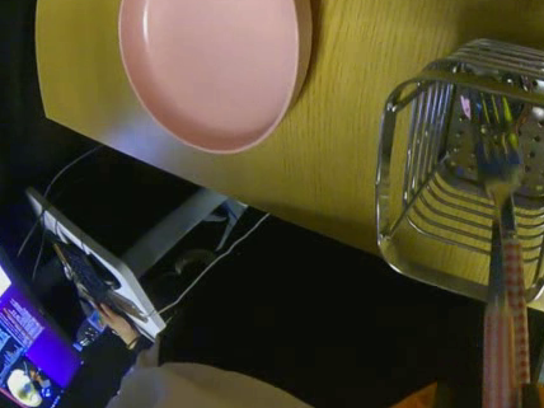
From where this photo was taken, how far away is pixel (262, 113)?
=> 309 mm
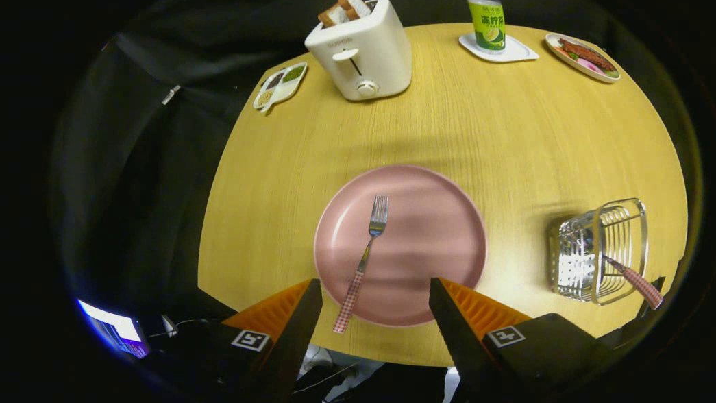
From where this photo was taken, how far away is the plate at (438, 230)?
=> 242 mm
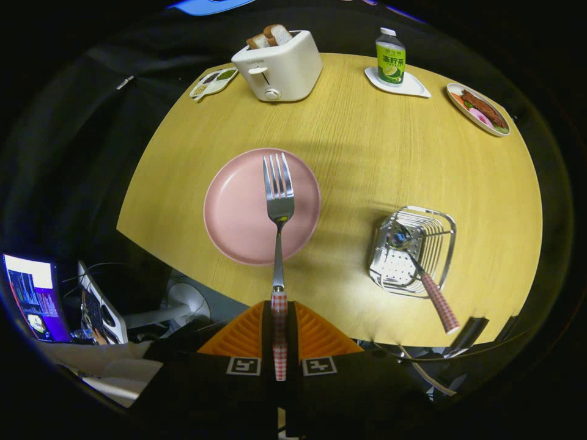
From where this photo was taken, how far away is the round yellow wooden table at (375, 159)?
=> 301 mm
